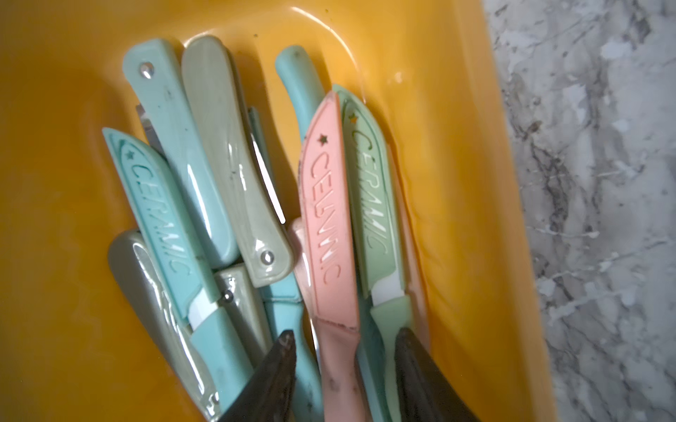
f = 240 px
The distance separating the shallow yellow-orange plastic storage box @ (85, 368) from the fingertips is 10.2 centimetres.
